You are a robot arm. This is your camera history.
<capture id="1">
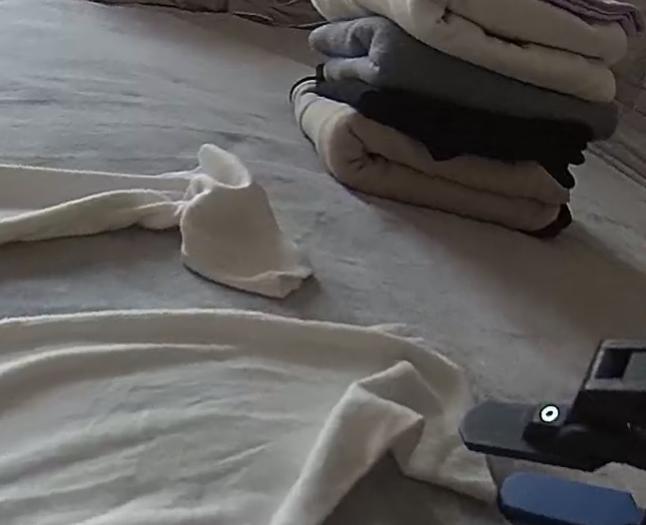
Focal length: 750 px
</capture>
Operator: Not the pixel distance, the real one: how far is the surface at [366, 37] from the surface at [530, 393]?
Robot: Approximately 28.2 centimeters.
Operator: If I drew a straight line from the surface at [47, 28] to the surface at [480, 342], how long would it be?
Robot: Approximately 60.5 centimeters.
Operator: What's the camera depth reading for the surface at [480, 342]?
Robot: Approximately 35.5 centimeters.
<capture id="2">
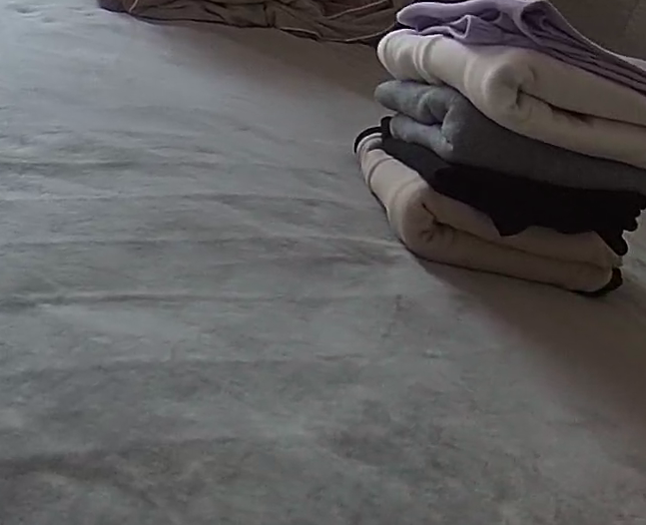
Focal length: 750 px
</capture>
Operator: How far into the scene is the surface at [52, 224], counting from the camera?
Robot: Approximately 43.4 centimeters.
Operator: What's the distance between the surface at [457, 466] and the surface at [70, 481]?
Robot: Approximately 17.8 centimeters.
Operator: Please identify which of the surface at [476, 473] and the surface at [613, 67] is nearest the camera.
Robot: The surface at [476, 473].
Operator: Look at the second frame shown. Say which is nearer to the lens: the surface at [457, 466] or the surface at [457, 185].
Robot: The surface at [457, 466].
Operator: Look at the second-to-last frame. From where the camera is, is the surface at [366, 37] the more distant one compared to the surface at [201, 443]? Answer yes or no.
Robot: Yes.
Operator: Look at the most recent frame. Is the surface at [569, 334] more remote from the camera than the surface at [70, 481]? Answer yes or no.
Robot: Yes.
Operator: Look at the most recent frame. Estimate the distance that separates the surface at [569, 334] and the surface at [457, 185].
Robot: Approximately 12.7 centimeters.
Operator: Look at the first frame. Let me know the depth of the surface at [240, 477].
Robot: Approximately 21.7 centimeters.
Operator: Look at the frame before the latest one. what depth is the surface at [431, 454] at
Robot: Approximately 25.4 centimeters.
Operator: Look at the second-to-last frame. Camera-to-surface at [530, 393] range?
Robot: Approximately 32.9 centimeters.
